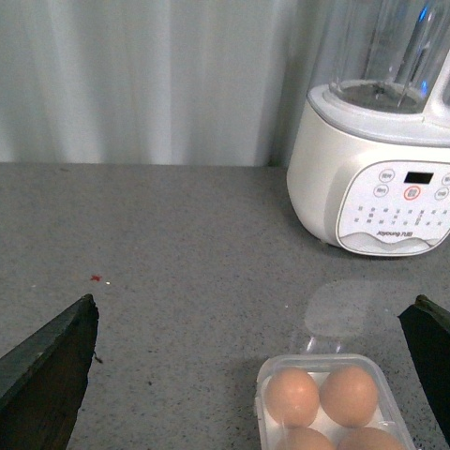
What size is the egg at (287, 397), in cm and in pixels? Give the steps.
Actual span ≈ 3.9 cm
Opposite edges: (265, 400), (318, 395)
Span in the image = √((318 - 265)² + (400 - 395)²) = 53 px
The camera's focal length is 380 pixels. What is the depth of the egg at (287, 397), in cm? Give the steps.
Depth = focal length · actual span / span in the image = 380 · 3.9 / 53 = 28.0 cm
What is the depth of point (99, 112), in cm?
62.7
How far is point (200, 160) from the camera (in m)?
0.696
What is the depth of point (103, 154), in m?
0.672
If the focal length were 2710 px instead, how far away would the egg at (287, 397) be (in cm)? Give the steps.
Depth = focal length · actual span / span in the image = 2710 · 3.9 / 53 = 199.4 cm
